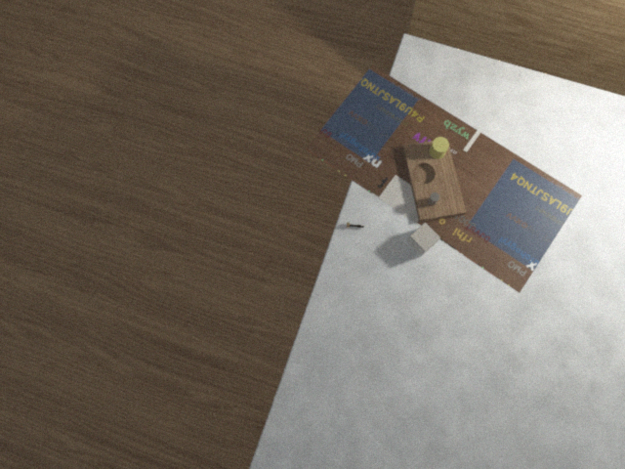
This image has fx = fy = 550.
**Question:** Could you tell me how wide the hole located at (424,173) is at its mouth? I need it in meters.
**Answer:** 0.046

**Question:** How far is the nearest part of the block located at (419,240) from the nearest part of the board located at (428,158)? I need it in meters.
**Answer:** 0.013

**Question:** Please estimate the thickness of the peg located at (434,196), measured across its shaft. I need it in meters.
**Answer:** 0.018

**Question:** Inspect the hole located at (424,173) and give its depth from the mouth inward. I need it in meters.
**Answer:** 0.012

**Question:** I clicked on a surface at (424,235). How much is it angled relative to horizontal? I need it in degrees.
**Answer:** 0

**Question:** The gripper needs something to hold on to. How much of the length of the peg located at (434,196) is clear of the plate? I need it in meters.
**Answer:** 0.029

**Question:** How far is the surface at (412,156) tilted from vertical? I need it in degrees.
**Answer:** 89

